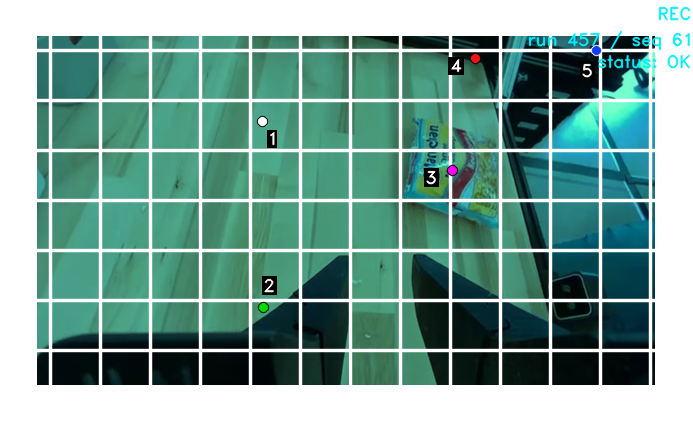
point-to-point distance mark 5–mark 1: 626 mm.
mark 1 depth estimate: 403 mm.
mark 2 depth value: 299 mm.
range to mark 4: 561 mm.
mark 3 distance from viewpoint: 373 mm.
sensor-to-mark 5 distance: 580 mm.
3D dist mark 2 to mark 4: 543 mm.
